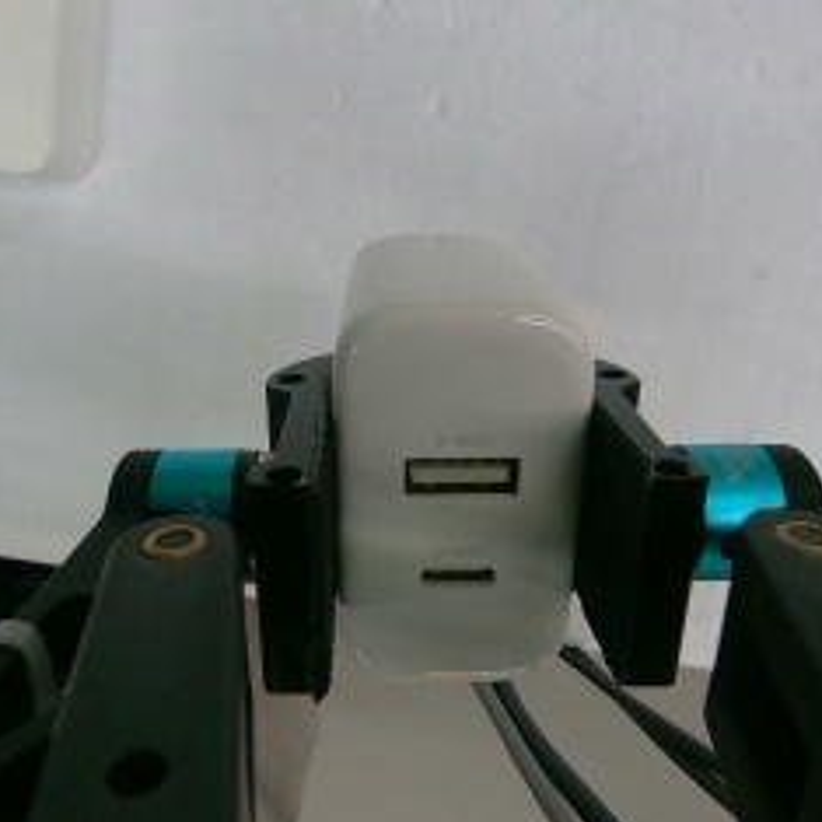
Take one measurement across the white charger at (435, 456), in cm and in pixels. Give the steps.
True size ~ 3.0 cm
Opposite edges: (341, 456), (582, 456)
Size in pixels = 582 - 341 = 241 px
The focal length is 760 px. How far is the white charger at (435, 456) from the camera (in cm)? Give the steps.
Distance from the camera = focal length * true size / size in pixels = 760 * 3.0 / 241 = 9.5 cm
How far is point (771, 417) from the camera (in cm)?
24.4
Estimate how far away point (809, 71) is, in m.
0.216
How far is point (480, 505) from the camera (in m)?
0.096
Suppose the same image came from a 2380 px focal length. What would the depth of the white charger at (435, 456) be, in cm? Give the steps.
Distance from the camera = focal length * true size / size in pixels = 2380 * 3.0 / 241 = 29.6 cm
